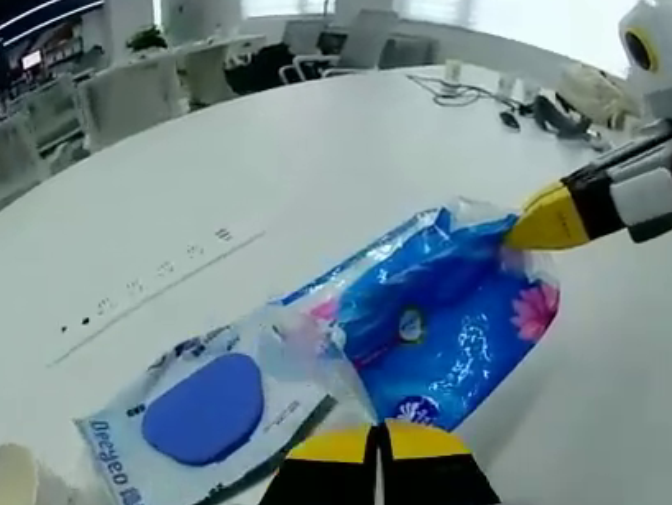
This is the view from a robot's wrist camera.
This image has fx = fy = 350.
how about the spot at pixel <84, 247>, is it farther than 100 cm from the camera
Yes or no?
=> No
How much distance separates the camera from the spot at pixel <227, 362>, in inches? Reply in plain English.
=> In camera coordinates, the spot at pixel <227, 362> has a depth of 10.4 in.
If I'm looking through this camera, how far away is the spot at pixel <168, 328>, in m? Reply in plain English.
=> Along the camera's viewing axis, the spot at pixel <168, 328> is 0.305 m out.
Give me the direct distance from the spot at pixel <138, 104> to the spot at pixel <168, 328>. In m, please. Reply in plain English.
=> As the crow flies, the spot at pixel <138, 104> to the spot at pixel <168, 328> is 1.643 m.
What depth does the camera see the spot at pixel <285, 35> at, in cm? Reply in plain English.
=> From where the picture was taken, the spot at pixel <285, 35> is about 242.2 cm away.
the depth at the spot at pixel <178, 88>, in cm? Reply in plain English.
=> Looking through the camera, the spot at pixel <178, 88> is about 155.2 cm away.
